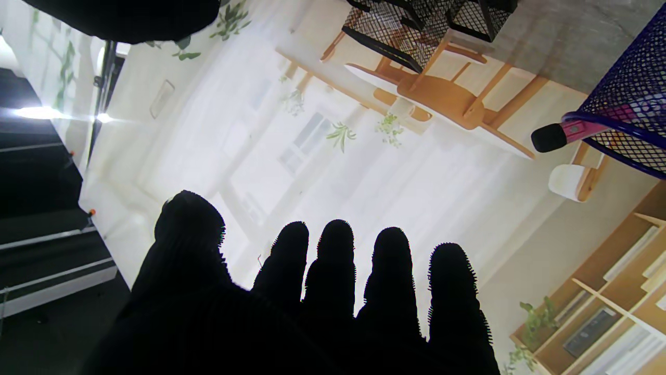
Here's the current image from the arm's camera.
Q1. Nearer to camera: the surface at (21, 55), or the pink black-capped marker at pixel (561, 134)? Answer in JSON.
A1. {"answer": "pink black-capped marker at pixel (561, 134)"}

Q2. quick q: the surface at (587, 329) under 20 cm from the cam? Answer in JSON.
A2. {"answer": false}

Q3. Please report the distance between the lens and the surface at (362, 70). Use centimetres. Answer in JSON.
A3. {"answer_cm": 62.6}

